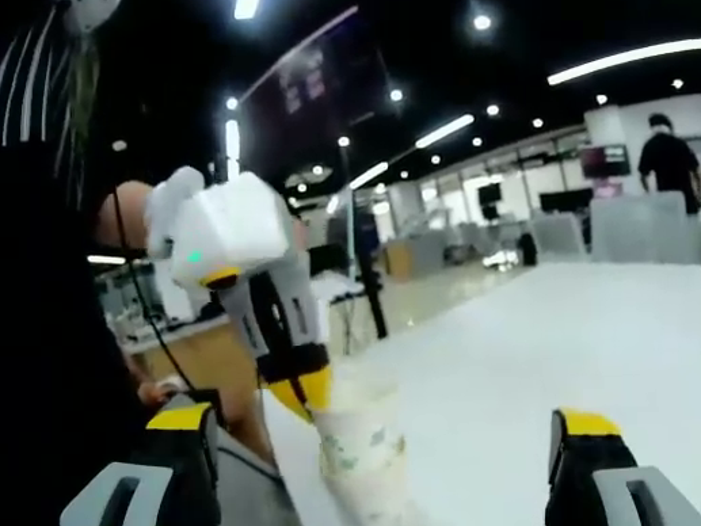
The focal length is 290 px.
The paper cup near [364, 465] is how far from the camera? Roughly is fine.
approximately 17 centimetres

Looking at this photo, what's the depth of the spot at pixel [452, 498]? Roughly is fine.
approximately 20 centimetres

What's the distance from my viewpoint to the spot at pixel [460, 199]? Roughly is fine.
approximately 529 centimetres

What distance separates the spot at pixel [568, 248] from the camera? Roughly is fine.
approximately 162 centimetres

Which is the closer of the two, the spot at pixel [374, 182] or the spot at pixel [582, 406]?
the spot at pixel [582, 406]

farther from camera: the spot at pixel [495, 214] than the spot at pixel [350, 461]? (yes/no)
yes

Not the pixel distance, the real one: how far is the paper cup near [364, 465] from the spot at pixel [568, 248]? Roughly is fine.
approximately 213 centimetres

